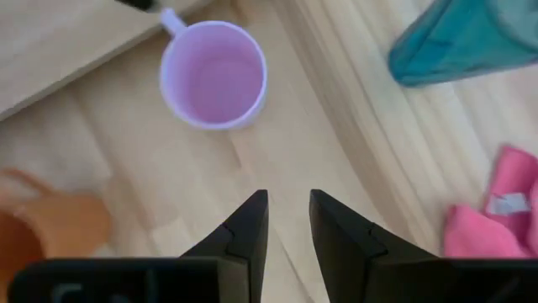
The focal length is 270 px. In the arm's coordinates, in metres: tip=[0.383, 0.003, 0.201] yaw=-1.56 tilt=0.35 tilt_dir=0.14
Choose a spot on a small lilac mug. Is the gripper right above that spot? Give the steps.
Small lilac mug: pixel (213, 67)
Where the gripper would land: (284, 166)
Offset right in the picture ≈ -0.079 m
Offset up in the picture ≈ 0.111 m
Picture right, in the arm's axes = (cos(yaw), sin(yaw)) = (cos(-1.56), sin(-1.56)) = (0.011, -1.000)
Picture up, in the arm's axes = (-sin(yaw), cos(yaw)) = (1.000, 0.011)
Move = offset right × picture right + offset up × picture up = -0.079 × (0.011, -1.000) + 0.111 × (1.000, 0.011) = (0.110, 0.080) m
Target = tip + move = (0.383, 0.003) + (0.110, 0.080) = (0.493, 0.083) m
Distance to move = √(0.110² + 0.080²) = 0.136 m
Lined up (within 0.02 m)? 0.136 ≥ 0.02, so no
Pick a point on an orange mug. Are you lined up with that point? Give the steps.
Orange mug: pixel (55, 225)
Where the gripper would land: (284, 166)
Offset right in the picture ≈ -0.192 m
Offset up in the picture ≈ -0.045 m
Picture right, in the arm's axes = (cos(yaw), sin(yaw)) = (cos(-1.56), sin(-1.56)) = (0.011, -1.000)
Picture up, in the arm's axes = (-sin(yaw), cos(yaw)) = (1.000, 0.011)
Move = offset right × picture right + offset up × picture up = -0.192 × (0.011, -1.000) + (-0.045) × (1.000, 0.011) = (-0.047, 0.192) m
Target = tip + move = (0.383, 0.003) + (-0.047, 0.192) = (0.336, 0.195) m
Distance to move = √((-0.047)² + 0.192²) = 0.198 m
Lined up (within 0.02 m)? 0.198 ≥ 0.02, so no
